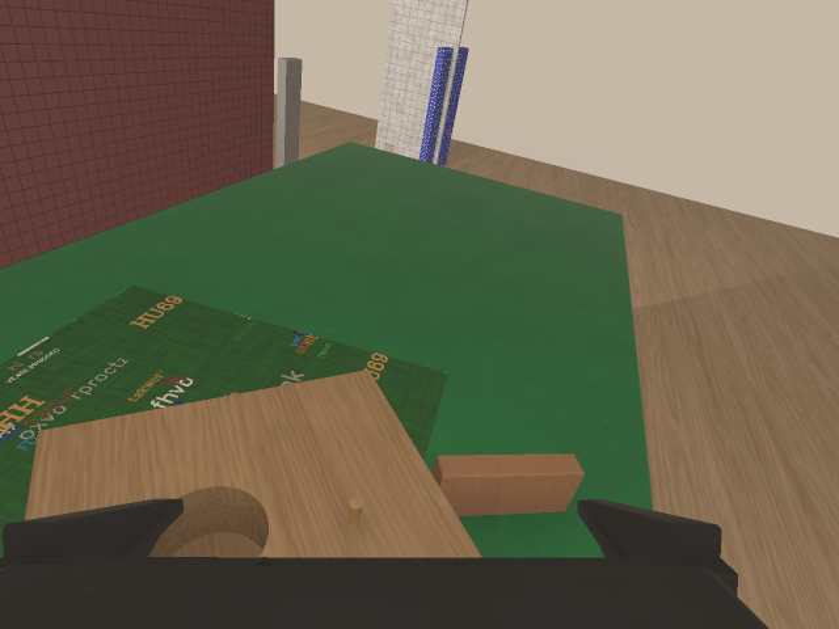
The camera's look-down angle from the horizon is 32°.
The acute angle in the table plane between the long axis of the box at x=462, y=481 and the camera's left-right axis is 9°.
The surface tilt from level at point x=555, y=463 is 0°.
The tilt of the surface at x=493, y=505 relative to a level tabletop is 90°.
